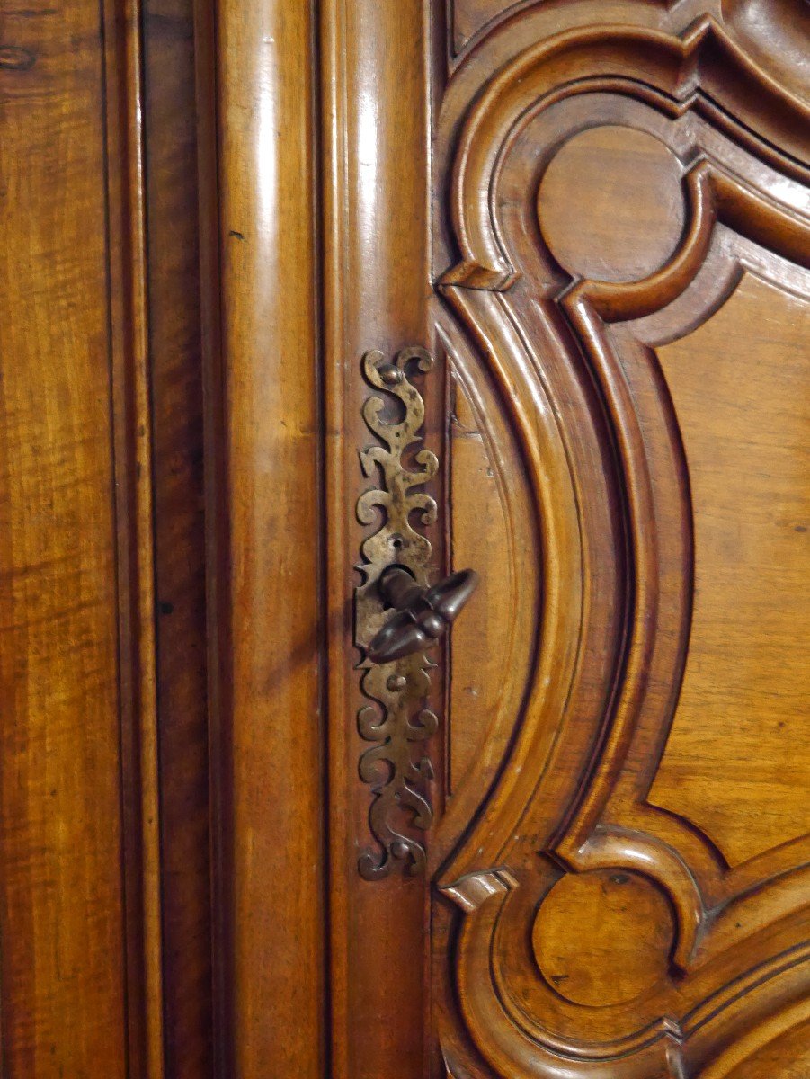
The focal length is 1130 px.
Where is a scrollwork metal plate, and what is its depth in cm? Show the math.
Location: (403, 675)
Edge pixels: (385, 874), (403, 352)
Apparent span = √((403 − 385)² + (874 − 352)²) = 522 px
True span ≈ 24.5 cm
Depth = focal length × true span / apparent span = 1130 × 24.5 / 522 = 53.0 cm
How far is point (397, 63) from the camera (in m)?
0.515
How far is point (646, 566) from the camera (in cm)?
55.7
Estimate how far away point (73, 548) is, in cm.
51.7
